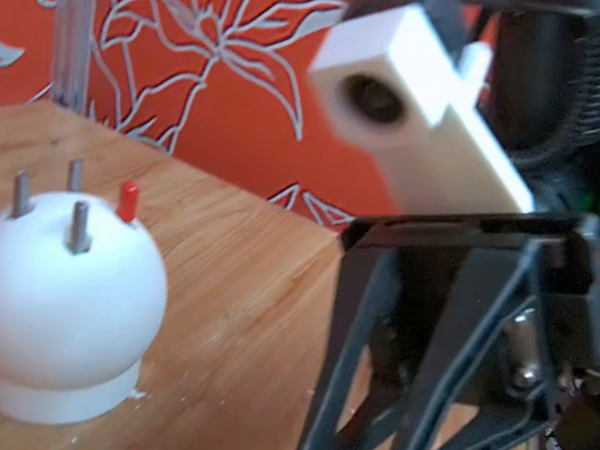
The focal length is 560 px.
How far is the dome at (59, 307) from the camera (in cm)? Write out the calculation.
Real size ≈ 13.3 cm
Edges: (59, 193), (59, 423)
Apparent size = 423 − 193 = 230 px
Depth = focal length × real size / apparent size = 560 × 13.3 / 230 = 32.4 cm
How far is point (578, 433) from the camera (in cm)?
45.4
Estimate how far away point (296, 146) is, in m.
0.802
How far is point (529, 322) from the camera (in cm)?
19.3
